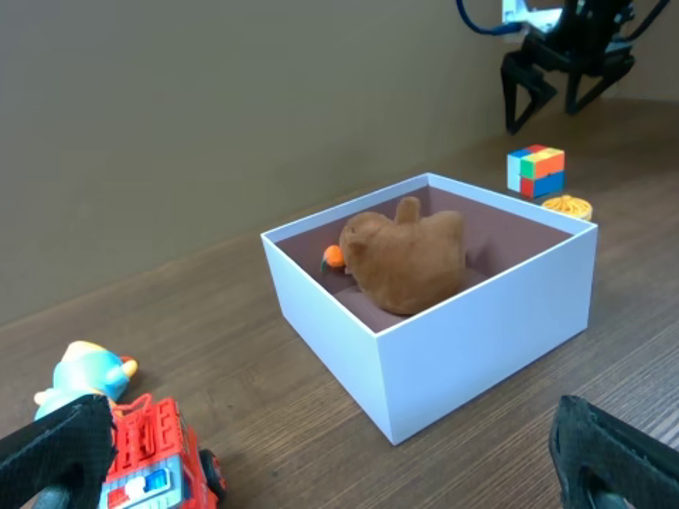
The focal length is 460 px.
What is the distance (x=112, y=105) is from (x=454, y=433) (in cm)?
49.1

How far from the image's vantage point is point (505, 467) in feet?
0.89

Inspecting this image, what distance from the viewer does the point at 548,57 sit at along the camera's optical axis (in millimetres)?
472

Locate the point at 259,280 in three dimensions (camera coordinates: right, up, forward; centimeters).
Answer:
(-9.1, -3.0, 52.3)

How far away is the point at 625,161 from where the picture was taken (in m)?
0.64

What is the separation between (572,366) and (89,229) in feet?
1.74

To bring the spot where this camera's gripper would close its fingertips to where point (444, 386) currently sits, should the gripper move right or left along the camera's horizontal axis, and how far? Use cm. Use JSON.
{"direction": "right", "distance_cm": 7.0}

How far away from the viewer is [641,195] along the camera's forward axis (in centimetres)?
54.7

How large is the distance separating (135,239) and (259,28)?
0.31m

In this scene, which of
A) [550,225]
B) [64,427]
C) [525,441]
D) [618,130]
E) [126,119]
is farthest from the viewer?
[618,130]

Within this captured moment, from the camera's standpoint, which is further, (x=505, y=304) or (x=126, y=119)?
(x=126, y=119)

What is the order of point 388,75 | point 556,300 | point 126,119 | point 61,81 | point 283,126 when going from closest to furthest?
1. point 556,300
2. point 61,81
3. point 126,119
4. point 283,126
5. point 388,75

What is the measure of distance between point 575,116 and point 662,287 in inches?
22.98

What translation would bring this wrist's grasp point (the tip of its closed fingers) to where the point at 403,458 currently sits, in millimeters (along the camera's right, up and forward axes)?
(43, -94, 193)

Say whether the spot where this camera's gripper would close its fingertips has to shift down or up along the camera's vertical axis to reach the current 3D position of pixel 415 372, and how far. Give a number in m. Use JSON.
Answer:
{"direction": "down", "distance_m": 0.037}

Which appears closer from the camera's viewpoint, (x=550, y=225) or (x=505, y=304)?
(x=505, y=304)

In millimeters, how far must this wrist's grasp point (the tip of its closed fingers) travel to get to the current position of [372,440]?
229

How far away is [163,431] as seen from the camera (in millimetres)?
251

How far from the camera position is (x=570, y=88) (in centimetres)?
54.5

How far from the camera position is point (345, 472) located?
0.29m

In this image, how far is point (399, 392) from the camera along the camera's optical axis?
27.7cm

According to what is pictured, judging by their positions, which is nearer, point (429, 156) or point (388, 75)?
point (388, 75)

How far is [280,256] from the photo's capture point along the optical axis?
373 mm

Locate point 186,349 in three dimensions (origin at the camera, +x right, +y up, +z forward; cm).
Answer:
(-14.4, -9.0, 42.8)

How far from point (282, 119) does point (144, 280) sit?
278 millimetres

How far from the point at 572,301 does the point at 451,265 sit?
93 millimetres

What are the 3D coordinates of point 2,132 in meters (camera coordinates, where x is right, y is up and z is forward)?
(-0.354, 0.128, 0.473)
